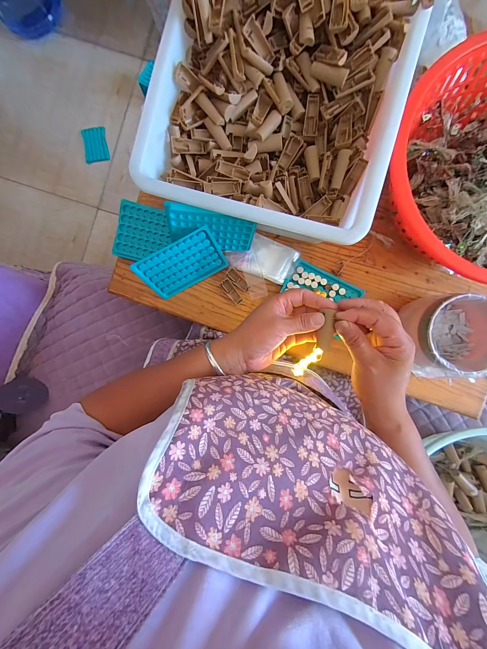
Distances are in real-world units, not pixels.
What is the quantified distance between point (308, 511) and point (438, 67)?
524 mm

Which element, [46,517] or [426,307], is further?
[426,307]

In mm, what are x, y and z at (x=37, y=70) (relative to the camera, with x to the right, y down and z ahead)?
(-767, -949, 942)

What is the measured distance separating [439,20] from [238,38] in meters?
0.280

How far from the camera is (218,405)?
8.49 inches

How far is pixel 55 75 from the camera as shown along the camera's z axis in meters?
0.944

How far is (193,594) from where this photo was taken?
127mm

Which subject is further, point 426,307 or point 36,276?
point 36,276

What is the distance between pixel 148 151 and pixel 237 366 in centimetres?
30.9

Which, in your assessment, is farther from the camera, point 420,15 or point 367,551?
point 420,15

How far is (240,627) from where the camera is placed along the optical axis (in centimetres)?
12.5

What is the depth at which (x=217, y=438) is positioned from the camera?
196 mm

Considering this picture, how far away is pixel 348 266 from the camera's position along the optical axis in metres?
0.446

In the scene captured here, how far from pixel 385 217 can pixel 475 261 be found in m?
0.154

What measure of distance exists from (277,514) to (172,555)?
72mm

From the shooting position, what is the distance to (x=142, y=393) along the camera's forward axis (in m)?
0.310

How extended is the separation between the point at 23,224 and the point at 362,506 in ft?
4.308

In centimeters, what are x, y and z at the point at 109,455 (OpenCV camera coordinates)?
(-10.1, 9.9, 19.0)

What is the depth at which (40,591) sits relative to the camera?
11.7 centimetres

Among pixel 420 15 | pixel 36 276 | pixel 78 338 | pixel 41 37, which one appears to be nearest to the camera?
pixel 420 15

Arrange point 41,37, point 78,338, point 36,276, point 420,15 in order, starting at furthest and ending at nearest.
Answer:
point 41,37 > point 36,276 > point 78,338 > point 420,15

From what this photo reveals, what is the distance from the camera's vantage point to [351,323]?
0.936 feet

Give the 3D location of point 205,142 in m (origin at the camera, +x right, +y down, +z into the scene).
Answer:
(-0.056, -0.269, 0.373)
